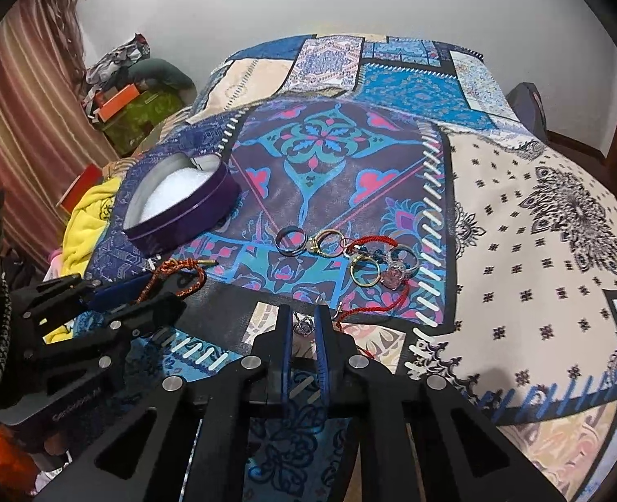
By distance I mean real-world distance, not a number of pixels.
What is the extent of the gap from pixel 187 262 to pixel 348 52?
2.051 ft

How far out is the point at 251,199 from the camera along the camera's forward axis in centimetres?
19.4

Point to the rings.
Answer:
(340, 251)

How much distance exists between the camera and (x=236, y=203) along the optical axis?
0.199 metres

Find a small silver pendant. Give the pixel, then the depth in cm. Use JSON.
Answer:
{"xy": [303, 327], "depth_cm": 13.1}

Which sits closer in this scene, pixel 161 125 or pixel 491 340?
pixel 491 340

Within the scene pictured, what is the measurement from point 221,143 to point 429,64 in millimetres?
521

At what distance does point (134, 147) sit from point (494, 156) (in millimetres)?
1852

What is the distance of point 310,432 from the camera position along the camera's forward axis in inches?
3.85

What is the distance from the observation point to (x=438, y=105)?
1.132 feet

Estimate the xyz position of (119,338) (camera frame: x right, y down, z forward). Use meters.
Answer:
(-0.095, 0.045, 0.095)

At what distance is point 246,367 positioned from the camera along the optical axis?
0.241ft

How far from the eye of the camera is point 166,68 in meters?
1.072

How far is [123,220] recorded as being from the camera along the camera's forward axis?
8.80 inches

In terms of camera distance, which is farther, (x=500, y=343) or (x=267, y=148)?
(x=267, y=148)

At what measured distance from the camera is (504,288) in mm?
98

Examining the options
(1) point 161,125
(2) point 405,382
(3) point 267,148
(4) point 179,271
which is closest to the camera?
(2) point 405,382

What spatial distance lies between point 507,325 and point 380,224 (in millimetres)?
102

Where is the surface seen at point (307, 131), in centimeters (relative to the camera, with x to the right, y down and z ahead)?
(-0.1, -10.5, 20.5)
